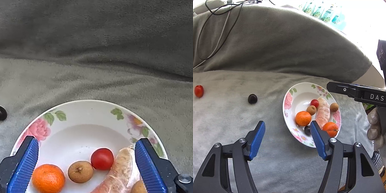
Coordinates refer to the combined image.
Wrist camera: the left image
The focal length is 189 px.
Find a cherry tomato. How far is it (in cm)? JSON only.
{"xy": [101, 159], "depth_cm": 18.9}
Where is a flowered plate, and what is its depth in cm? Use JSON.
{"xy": [83, 113], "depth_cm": 21.6}
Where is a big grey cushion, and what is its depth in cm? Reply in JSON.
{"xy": [130, 6], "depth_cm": 17.7}
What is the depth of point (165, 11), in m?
0.167
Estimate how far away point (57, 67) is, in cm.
28.3
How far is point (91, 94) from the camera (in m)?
0.248
